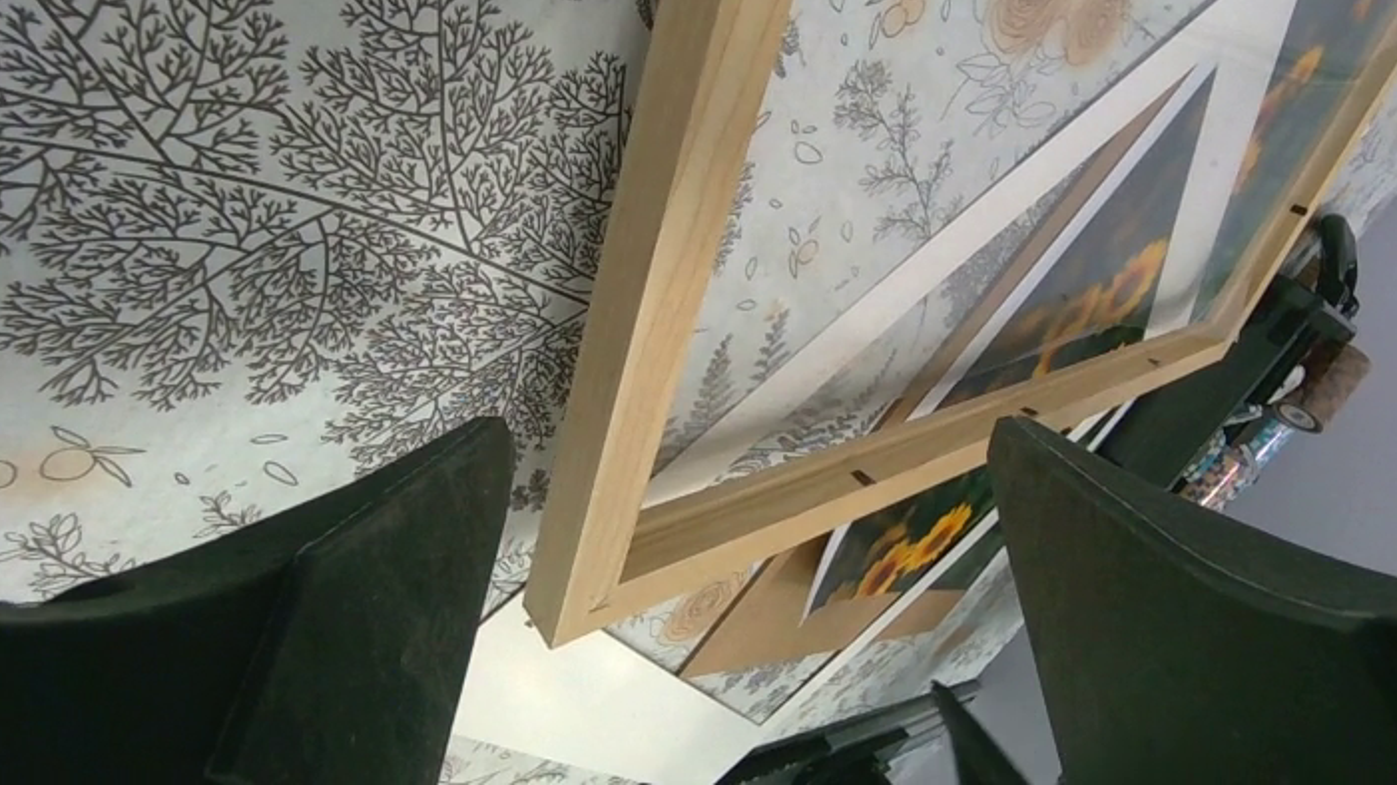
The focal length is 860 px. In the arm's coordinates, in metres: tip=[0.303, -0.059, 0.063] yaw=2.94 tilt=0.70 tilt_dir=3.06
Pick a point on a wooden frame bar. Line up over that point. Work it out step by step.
Wooden frame bar: pixel (624, 556)
Spot straight below the gripper: (661, 332)
Gap right in the image ≈ -0.018 m
Gap up in the image ≈ -0.062 m
Image right, in the arm's axes = (cos(yaw), sin(yaw)) = (cos(2.94), sin(2.94)) = (-0.980, 0.200)
Image up, in the arm's axes = (-sin(yaw), cos(yaw)) = (-0.200, -0.980)
Move = gap right × image right + gap up × image up = -0.018 × (-0.980, 0.200) + (-0.062) × (-0.200, -0.980) = (0.030, 0.057) m
New position = tip + move = (0.303, -0.059) + (0.030, 0.057) = (0.333, -0.002) m
Length of the move = √(0.030² + 0.057²) = 0.064 m
Already lined up (within 0.02 m)? 0.064 ≥ 0.02, so no
